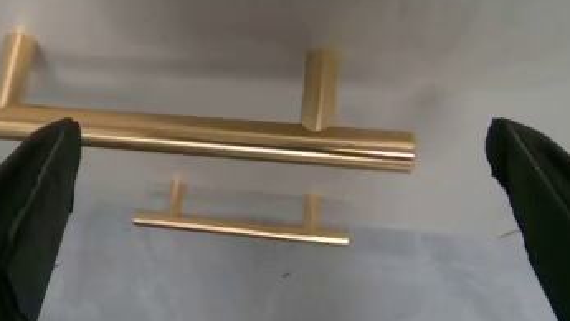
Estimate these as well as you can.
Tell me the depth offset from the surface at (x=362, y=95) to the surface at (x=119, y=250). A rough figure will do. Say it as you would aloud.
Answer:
Three hundred forty-nine millimetres
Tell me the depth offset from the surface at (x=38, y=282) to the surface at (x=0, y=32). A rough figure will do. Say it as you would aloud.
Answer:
Seventy-seven millimetres
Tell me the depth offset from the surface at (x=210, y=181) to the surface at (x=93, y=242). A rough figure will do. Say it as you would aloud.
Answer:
Two hundred nine millimetres
